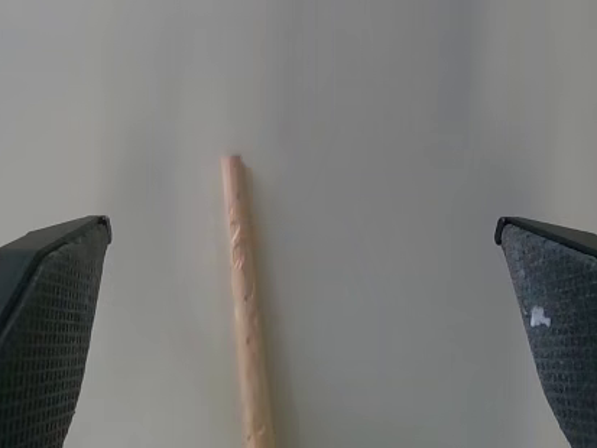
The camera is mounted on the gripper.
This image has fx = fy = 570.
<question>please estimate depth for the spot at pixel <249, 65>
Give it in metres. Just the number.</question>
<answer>0.15</answer>
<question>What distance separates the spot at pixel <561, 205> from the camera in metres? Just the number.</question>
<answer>0.17</answer>
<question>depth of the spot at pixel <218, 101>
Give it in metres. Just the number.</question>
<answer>0.15</answer>
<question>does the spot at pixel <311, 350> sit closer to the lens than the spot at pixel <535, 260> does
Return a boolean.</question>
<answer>False</answer>
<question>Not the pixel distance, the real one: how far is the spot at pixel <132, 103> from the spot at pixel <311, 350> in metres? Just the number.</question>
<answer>0.08</answer>
